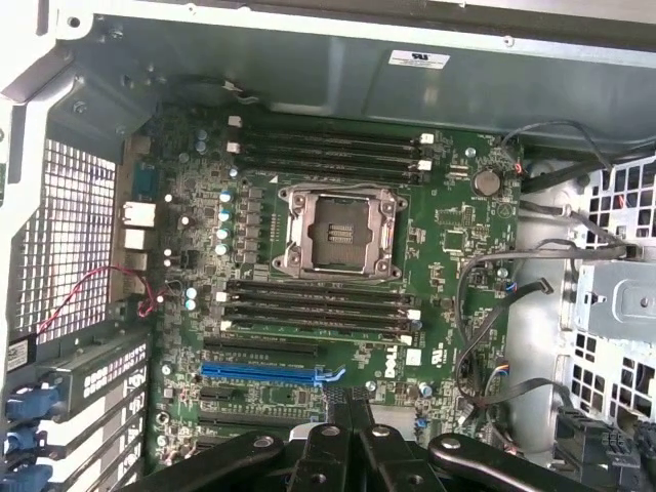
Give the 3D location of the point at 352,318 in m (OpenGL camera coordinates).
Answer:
(0.020, -0.055, -0.329)

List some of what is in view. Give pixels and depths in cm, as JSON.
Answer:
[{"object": "motherboard", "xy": [451, 236], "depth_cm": 33.2}]

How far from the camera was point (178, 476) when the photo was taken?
0.273 feet

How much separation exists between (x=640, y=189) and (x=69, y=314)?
39.8 cm

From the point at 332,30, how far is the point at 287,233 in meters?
0.175

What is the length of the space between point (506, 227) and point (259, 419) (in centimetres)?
25.7

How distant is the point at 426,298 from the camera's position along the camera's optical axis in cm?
33.3

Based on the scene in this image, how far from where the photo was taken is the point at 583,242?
1.113 feet

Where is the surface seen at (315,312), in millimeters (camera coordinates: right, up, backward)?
(-10, -50, -330)

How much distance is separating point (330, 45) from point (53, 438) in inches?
10.28

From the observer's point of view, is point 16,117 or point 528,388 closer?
point 16,117

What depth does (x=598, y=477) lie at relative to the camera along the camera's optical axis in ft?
0.850

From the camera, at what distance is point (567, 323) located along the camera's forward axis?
35.0 cm

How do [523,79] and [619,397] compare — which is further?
[619,397]

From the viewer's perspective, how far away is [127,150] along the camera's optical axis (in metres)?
0.300

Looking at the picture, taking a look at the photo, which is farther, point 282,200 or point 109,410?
point 282,200

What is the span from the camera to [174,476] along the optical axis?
0.083 metres

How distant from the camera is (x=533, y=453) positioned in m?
0.351
